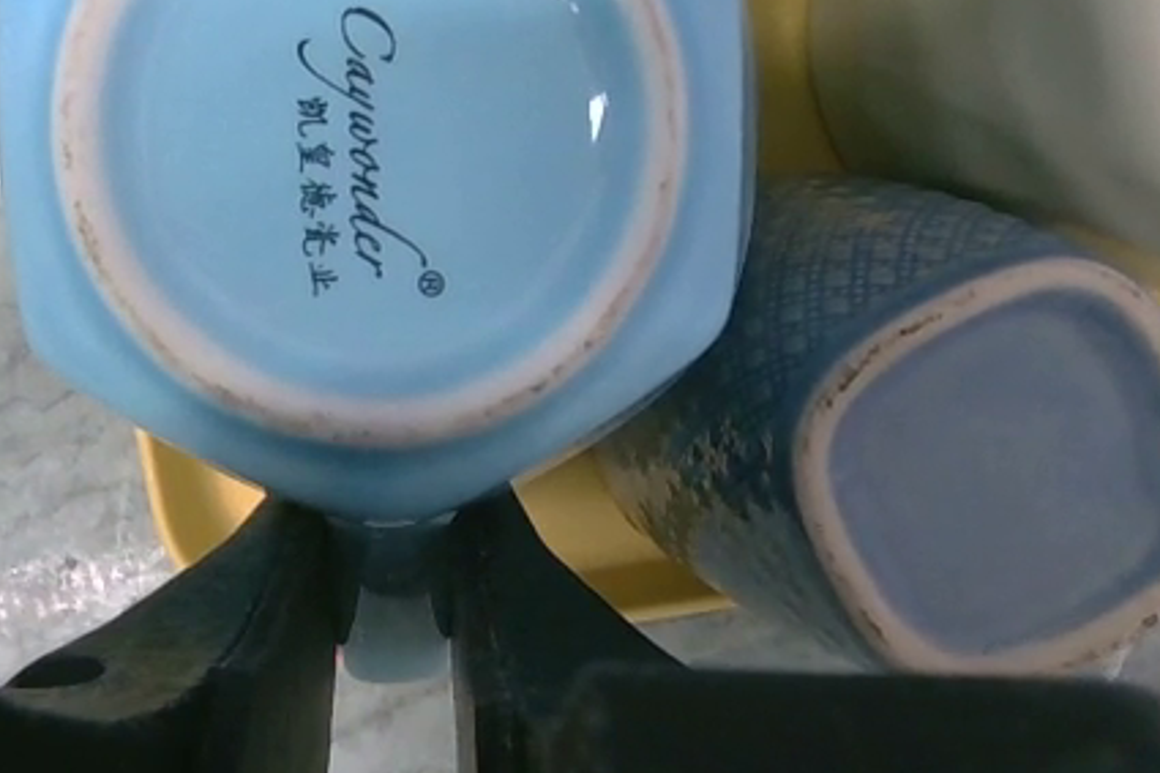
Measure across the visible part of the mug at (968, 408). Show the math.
Real size ≈ 4.9 cm
Opposite edges: (822, 641), (1071, 246)
Apparent size = √((1071 − 822)² + (641 − 246)²) = 467 px
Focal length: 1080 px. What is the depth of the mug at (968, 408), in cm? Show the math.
Depth = focal length × real size ÷ apparent size = 1080 × 4.9 ÷ 467 = 11.3 cm
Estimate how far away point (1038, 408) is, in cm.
10.8
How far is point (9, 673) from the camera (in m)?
0.206
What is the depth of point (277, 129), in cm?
8.1
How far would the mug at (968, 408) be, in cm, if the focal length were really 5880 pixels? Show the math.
Depth = focal length × real size ÷ apparent size = 5880 × 4.9 ÷ 467 = 61.7 cm
